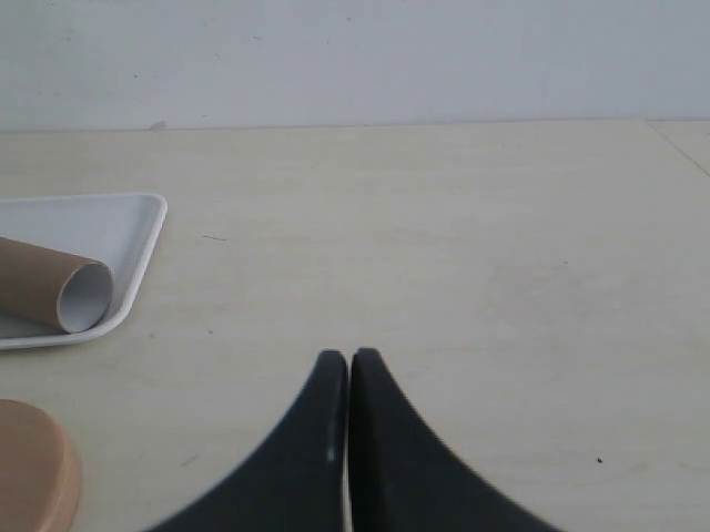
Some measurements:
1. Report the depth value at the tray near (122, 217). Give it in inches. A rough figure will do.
Depth: 20 inches.
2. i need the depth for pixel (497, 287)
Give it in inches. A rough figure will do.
It's 16 inches away.
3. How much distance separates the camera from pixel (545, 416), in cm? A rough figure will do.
Somewhere near 32 centimetres.
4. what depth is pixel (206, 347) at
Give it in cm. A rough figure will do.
Approximately 37 centimetres.
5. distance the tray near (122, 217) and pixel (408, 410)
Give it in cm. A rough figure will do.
Somewhere around 47 centimetres.
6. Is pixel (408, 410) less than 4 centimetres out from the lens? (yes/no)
No
